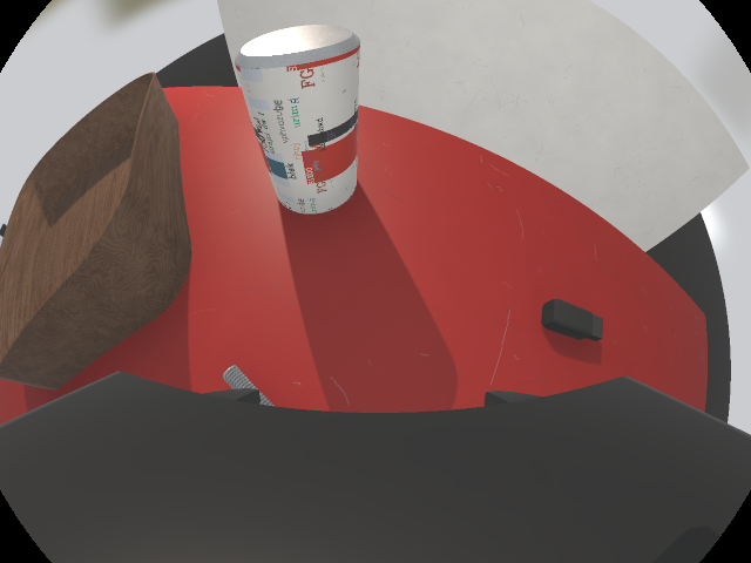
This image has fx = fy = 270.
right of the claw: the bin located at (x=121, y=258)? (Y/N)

N

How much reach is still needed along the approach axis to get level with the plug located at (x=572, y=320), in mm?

68 millimetres

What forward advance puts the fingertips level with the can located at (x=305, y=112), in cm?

3.0 centimetres

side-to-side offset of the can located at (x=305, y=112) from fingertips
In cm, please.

3.3 centimetres to the left

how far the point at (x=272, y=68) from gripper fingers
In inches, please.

5.5 inches

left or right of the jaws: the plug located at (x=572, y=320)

right

